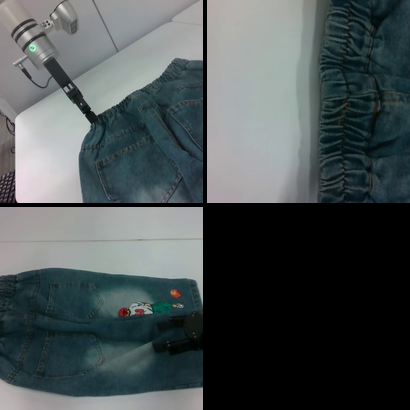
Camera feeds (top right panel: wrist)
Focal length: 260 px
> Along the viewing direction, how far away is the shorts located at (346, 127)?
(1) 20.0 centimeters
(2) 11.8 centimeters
(1)
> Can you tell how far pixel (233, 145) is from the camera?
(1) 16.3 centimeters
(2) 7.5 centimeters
(1)
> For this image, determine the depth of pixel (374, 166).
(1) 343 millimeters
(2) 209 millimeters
(2)
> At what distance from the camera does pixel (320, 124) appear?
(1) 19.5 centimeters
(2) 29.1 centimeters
(1)
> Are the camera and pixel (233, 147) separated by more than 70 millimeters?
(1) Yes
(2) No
(1)
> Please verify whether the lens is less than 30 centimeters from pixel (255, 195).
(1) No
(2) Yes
(2)
